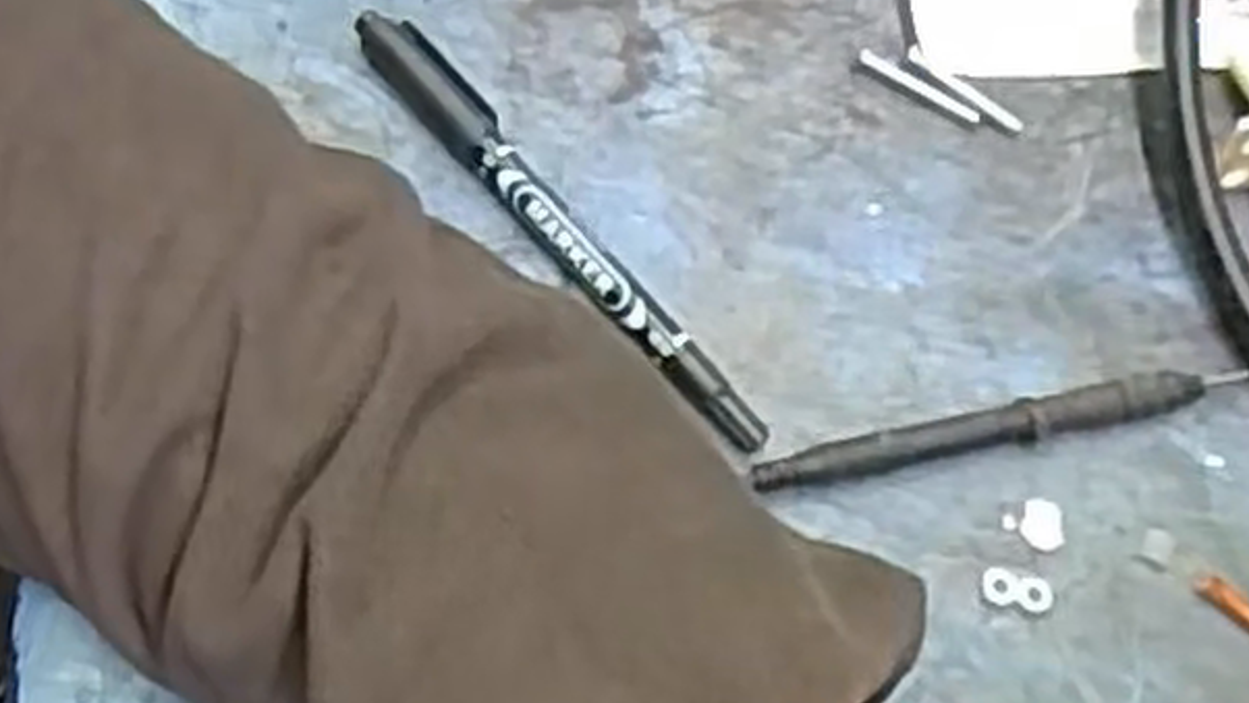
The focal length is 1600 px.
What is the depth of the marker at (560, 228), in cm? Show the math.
Edges: (360, 14), (766, 451)
Actual size parallel to the image plane ~ 13.8 cm
Size in the image = sqrt((766 - 360)**2 + (451 - 14)**2) = 596 px
Depth = focal length * actual size / size in the image = 1600 * 13.8 / 596 = 37.0 cm
